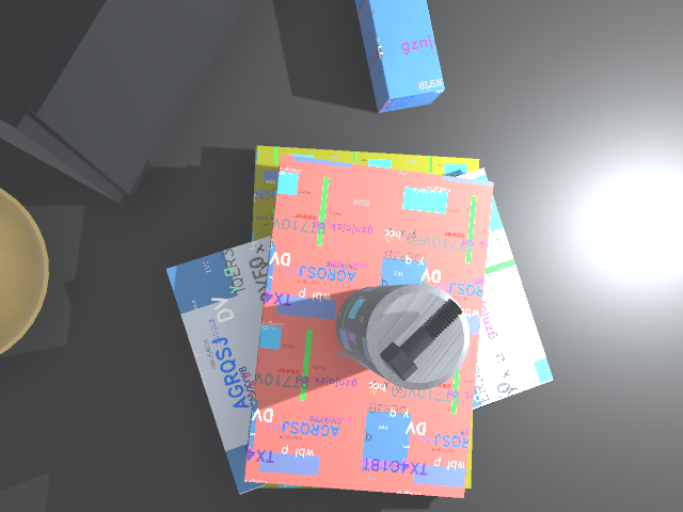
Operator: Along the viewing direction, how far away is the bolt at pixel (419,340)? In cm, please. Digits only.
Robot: 35.7
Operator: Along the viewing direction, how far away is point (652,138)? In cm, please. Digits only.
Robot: 60.5
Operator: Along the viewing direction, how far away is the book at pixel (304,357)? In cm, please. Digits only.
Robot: 49.6
